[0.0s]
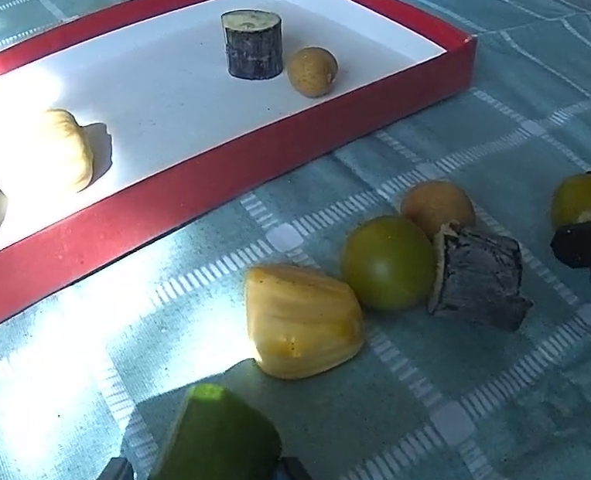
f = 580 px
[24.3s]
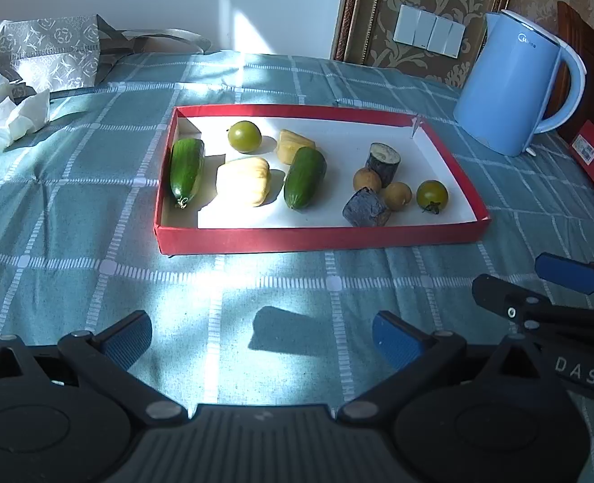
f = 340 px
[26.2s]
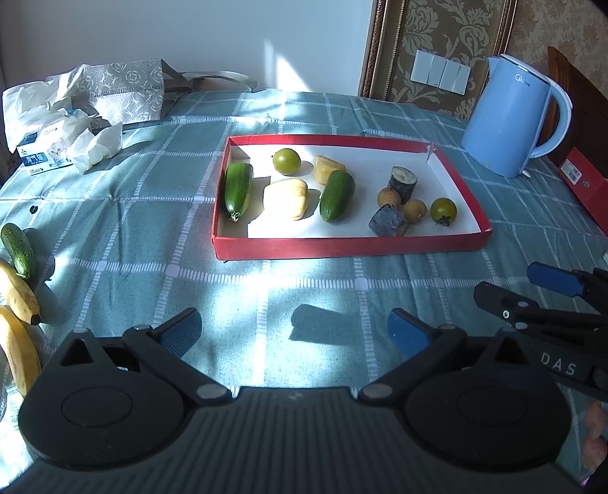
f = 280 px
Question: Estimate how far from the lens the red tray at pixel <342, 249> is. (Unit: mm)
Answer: 269

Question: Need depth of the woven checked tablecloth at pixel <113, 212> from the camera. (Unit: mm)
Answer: 297

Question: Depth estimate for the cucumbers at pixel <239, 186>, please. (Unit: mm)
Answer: 292

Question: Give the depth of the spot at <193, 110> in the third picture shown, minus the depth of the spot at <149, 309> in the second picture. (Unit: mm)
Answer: 259

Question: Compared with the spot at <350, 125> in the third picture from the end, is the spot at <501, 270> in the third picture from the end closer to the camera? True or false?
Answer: true

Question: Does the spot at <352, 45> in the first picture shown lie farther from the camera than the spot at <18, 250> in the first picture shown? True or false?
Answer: true

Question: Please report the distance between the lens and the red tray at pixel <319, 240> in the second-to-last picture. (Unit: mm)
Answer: 271

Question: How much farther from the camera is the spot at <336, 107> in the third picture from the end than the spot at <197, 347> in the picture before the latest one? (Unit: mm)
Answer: 51

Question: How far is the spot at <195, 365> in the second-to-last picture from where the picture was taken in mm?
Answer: 206

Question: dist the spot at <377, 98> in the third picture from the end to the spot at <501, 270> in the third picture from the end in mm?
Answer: 122

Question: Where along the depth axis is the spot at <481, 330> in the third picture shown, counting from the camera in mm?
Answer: 234

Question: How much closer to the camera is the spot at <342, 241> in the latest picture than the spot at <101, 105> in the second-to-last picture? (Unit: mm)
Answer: 123

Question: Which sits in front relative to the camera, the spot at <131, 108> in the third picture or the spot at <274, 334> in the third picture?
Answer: spot at <274, 334> in the third picture

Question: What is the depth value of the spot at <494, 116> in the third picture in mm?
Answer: 402

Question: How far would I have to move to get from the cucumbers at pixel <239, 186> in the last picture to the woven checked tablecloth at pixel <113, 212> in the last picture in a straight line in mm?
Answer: 166

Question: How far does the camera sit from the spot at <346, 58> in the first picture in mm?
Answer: 361

